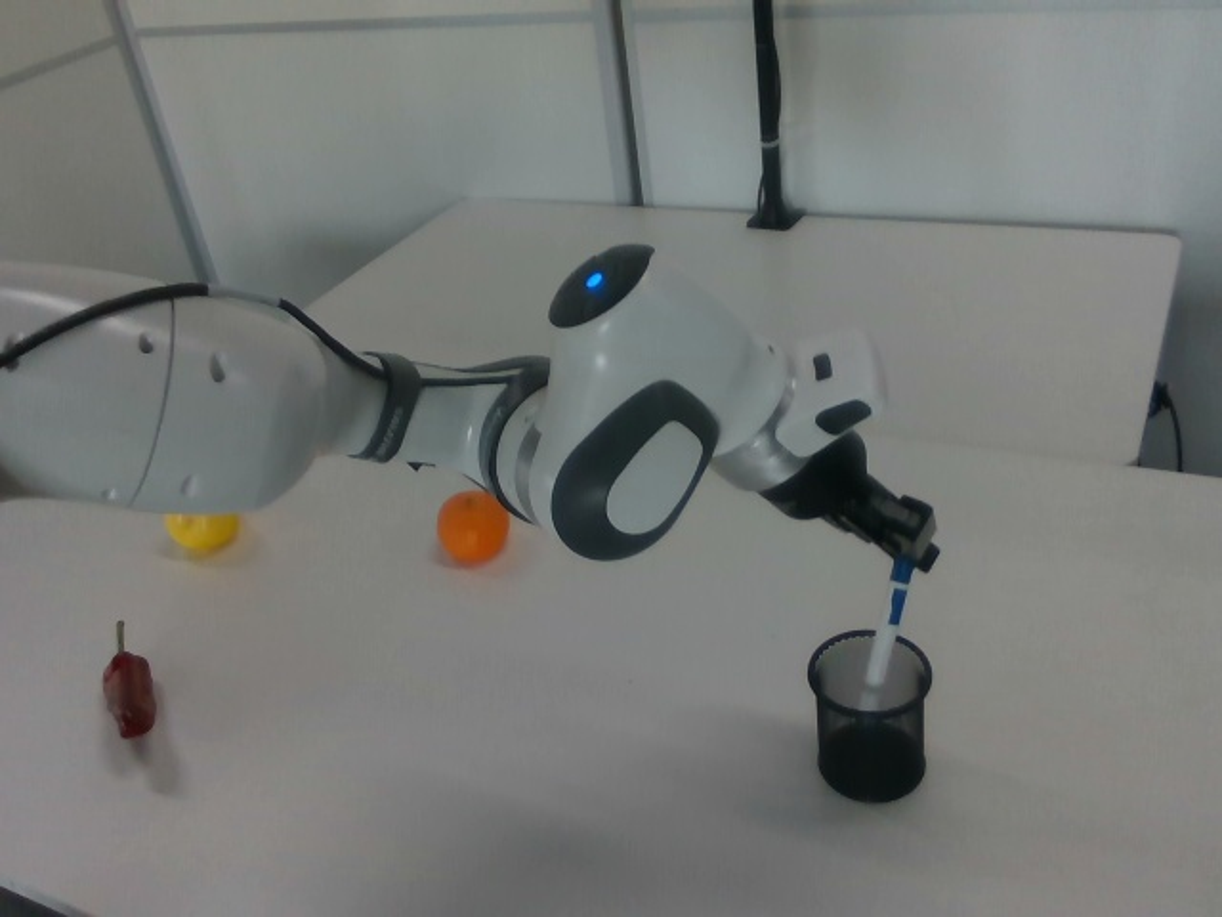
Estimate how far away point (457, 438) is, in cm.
72.5
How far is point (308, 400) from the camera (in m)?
0.556
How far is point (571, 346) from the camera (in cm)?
64.3
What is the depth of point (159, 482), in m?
0.518
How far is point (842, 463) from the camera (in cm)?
74.4
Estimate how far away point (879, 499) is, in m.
0.767
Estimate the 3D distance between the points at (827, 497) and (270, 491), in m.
0.360
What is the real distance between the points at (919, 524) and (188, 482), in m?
0.457
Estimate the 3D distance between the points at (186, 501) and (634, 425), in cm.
23.8
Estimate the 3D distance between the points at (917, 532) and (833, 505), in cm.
5.8
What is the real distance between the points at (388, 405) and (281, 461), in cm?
14.5
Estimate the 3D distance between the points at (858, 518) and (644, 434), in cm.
21.9
